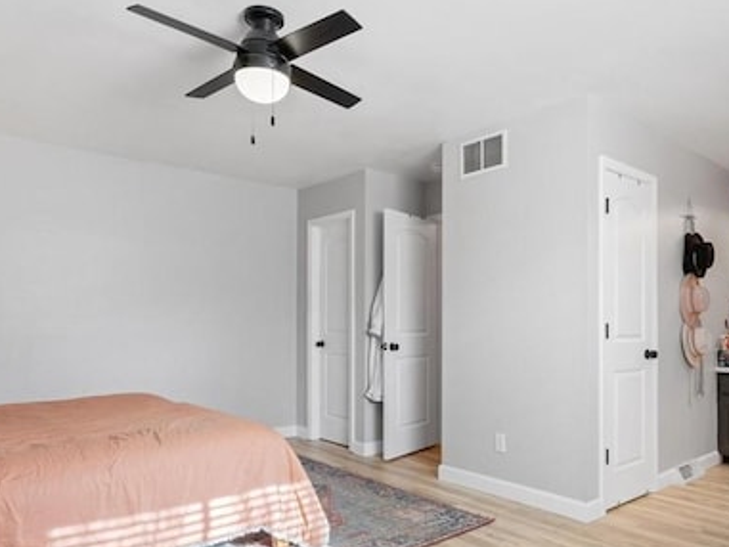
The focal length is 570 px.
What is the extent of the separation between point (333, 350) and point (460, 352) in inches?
66.8

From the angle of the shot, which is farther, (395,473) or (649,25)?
(395,473)

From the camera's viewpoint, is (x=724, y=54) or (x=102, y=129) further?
(x=102, y=129)

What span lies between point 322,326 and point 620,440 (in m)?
2.95

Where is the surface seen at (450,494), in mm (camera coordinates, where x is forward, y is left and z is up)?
(3676, -576, -1473)

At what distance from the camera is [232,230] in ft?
17.7

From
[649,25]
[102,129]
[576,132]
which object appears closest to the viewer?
[649,25]

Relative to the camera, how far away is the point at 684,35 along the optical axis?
2.64 metres

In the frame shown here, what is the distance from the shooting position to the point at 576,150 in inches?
133

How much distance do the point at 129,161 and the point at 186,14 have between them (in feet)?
8.36

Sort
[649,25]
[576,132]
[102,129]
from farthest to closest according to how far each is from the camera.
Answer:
1. [102,129]
2. [576,132]
3. [649,25]

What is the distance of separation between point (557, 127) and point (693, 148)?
149cm

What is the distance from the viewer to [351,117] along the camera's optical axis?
381 cm

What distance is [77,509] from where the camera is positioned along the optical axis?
7.31ft

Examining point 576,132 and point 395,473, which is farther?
point 395,473

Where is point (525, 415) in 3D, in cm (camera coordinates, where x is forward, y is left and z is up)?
(353, -103, -91)

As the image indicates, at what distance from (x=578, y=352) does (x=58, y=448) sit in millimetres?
2675

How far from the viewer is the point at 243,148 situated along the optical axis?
14.9ft

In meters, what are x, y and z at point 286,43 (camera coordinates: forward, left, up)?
(2.40, 0.30, 0.91)

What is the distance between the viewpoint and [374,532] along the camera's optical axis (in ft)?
9.88

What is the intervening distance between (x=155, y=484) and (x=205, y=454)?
0.78 ft

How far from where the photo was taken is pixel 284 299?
5691 mm

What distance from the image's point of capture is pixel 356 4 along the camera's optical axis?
8.21 ft
